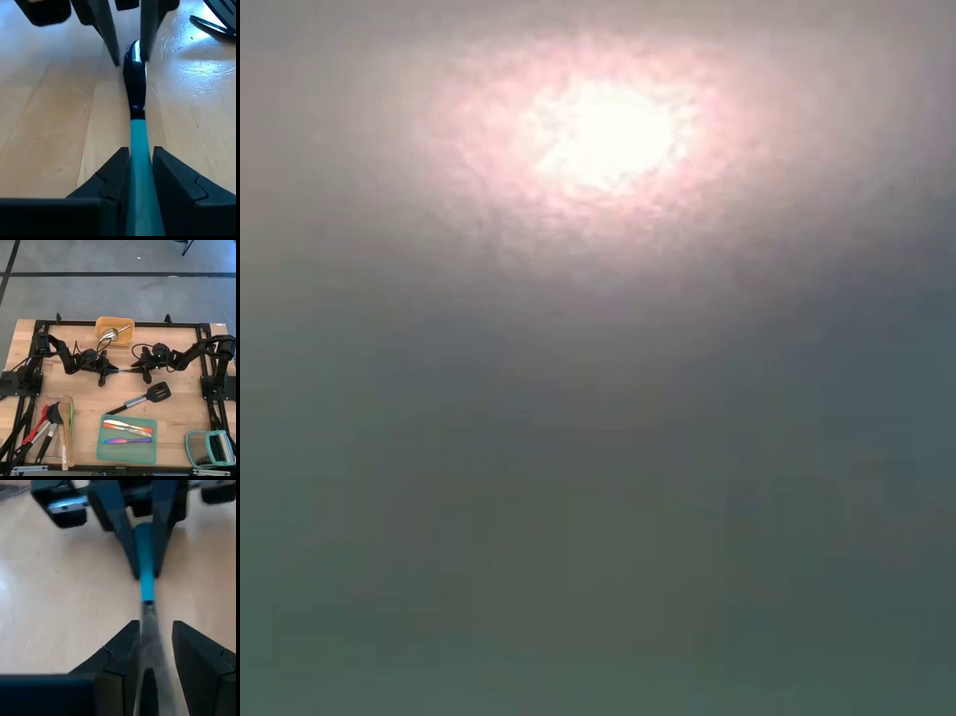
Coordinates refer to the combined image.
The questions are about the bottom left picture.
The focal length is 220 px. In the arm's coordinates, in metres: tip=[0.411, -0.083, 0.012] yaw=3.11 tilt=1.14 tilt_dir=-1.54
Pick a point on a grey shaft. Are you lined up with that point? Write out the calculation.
Grey shaft: pixel (149, 624)
Where the gripper would land if lowered vertically: (161, 656)
Error right in the picture ≈ -0.006 m
Error up in the picture ≈ 0.023 m
Picture right, in the arm's axes = (cos(yaw), sin(yaw)) = (cos(3.11), sin(3.11)) = (-1.000, 0.032)
Picture up, in the arm's axes = (-sin(yaw), cos(yaw)) = (-0.032, -1.000)
Move = error right × picture right + error up × picture up = -0.006 × (-1.000, 0.032) + 0.023 × (-0.032, -1.000) = (0.005, -0.023) m
New position = tip + move = (0.411, -0.083) + (0.005, -0.023) = (0.416, -0.106) m
Length of the move = √(0.005² + (-0.023)²) = 0.024 m
Lined up (within 0.02 m)? 0.024 ≥ 0.02, so no
